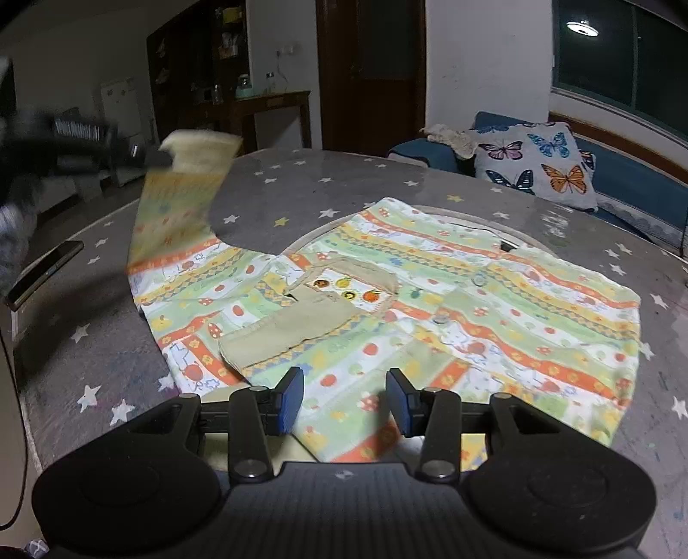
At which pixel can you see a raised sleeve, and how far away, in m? (172, 215), 0.26 m
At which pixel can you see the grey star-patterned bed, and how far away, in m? (301, 193), 0.46 m
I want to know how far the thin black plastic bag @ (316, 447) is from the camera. Thin black plastic bag not found.
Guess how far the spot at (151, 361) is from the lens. 0.21 m.
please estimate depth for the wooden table 1.93 m.
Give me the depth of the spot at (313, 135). 2.35 m.
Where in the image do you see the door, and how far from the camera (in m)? (370, 72), 2.00 m
